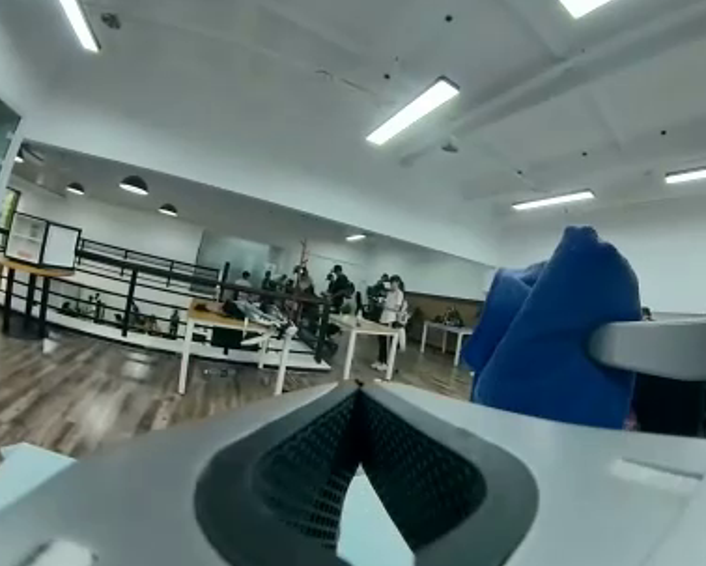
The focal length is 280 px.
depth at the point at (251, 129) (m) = 3.32
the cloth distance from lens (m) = 0.15
